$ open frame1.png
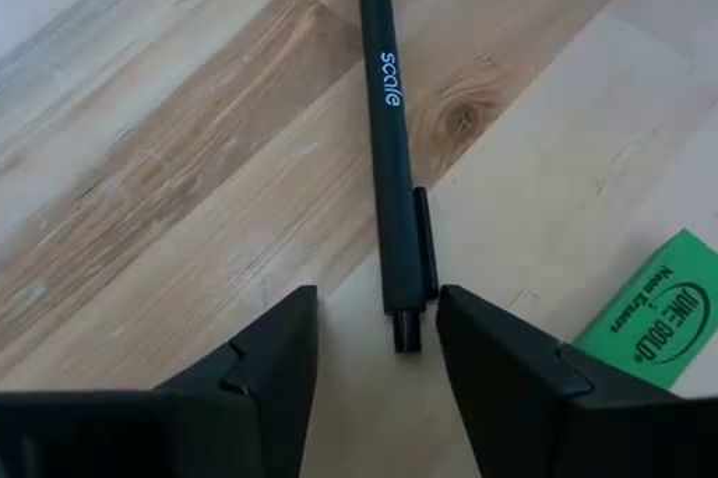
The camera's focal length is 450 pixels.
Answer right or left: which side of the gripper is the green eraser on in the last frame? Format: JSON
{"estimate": "right"}
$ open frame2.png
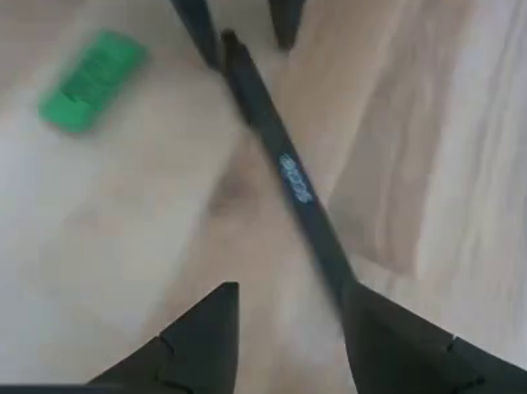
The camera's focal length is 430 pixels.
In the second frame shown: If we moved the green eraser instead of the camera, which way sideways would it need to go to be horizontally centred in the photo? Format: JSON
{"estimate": "right"}
